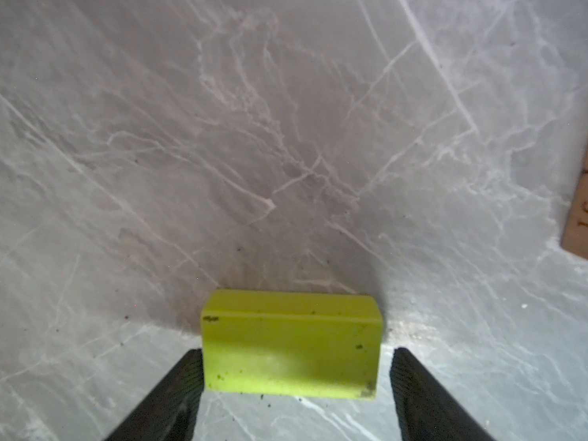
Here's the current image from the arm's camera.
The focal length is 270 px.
The gripper is lined up with the lime-green bar seen at <291, 345> once it moves 2 mm left and 12 mm up.
